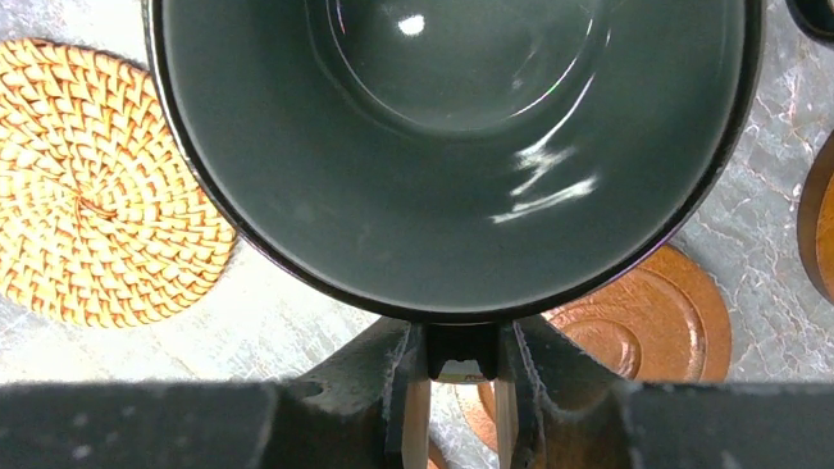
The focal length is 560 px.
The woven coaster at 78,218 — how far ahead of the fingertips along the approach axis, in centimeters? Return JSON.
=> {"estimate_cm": 3.5}
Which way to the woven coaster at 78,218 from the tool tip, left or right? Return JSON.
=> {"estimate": "left"}
